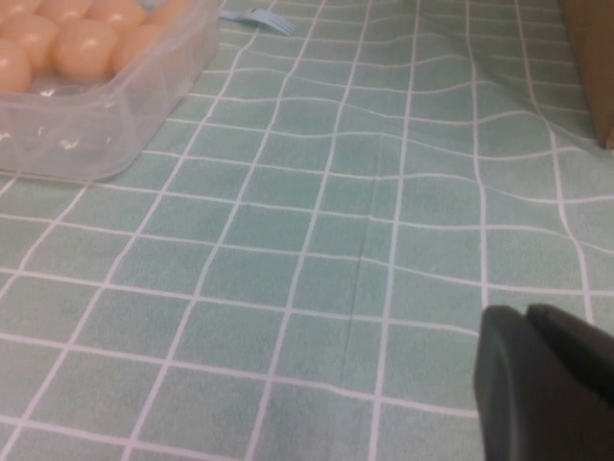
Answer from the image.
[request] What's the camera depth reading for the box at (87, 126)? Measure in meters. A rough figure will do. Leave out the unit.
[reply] 0.33
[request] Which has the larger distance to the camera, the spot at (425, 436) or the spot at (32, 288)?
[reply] spot at (32, 288)
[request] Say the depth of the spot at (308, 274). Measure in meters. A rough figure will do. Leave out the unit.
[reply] 0.29
